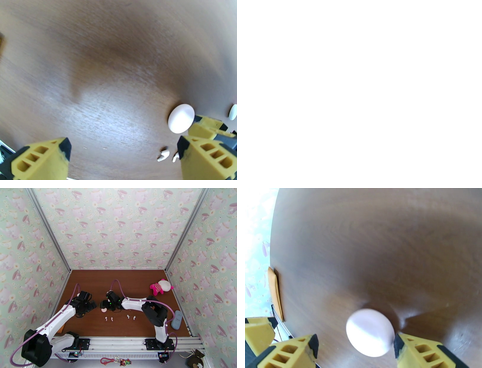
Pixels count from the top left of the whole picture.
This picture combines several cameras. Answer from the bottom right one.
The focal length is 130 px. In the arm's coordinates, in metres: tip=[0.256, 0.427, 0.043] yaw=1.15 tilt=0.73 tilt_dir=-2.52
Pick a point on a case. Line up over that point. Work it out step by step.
Case: pixel (370, 332)
Where the gripper would land: (368, 335)
Offset right in the picture ~ 0.002 m
Offset up in the picture ~ 0.003 m
Picture right, in the arm's axes = (cos(yaw), sin(yaw)) = (cos(1.15), sin(1.15)) = (0.408, 0.913)
Picture up, in the arm's axes = (-sin(yaw), cos(yaw)) = (-0.913, 0.408)
Move = offset right * picture right + offset up * picture up = 0.002 * (0.408, 0.913) + 0.003 * (-0.913, 0.408) = (-0.002, 0.003) m
Target = tip + move = (0.256, 0.427) + (-0.002, 0.003) = (0.254, 0.430) m
Distance to move = sqrt((-0.002)**2 + 0.003**2) = 0.004 m
Lined up already (within 0.02 m)? 0.004 < 0.02, so yes
